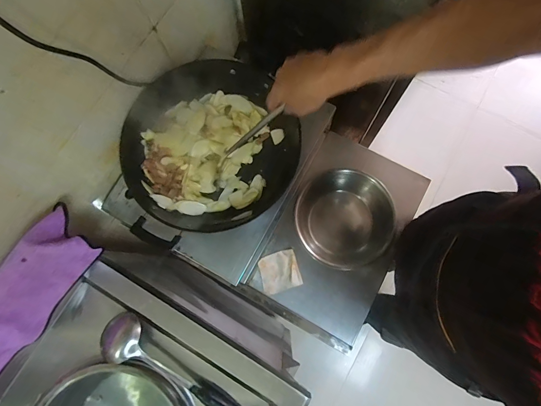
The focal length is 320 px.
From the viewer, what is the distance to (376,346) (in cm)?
149.4

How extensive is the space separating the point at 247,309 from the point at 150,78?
0.85 meters

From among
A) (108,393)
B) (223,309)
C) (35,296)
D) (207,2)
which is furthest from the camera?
(223,309)

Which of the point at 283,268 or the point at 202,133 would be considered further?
the point at 283,268

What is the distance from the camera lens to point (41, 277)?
23.13 inches

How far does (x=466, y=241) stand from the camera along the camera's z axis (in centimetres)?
46.9

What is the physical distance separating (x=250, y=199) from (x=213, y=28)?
1.557 feet

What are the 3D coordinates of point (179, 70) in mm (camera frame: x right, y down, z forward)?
(-203, -298, 723)

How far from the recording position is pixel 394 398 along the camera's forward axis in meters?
1.42

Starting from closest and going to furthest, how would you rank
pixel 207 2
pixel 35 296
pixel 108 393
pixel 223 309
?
pixel 35 296, pixel 108 393, pixel 207 2, pixel 223 309

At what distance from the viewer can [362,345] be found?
1503 millimetres

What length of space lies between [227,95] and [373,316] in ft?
3.05

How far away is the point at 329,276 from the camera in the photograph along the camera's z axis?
882mm

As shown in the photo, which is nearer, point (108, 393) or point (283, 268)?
point (108, 393)

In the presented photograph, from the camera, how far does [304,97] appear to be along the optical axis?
1.540 ft

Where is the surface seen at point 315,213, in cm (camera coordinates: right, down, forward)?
(13.4, 3.2, 92.8)

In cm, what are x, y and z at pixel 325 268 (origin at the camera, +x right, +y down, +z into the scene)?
(15.6, 18.4, 88.5)

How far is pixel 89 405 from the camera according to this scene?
64.8cm

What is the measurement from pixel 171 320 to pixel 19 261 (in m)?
0.28

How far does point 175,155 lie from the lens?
743mm

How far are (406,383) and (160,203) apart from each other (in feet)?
4.54

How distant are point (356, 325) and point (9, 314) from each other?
734 millimetres

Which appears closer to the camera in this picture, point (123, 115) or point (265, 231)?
point (123, 115)
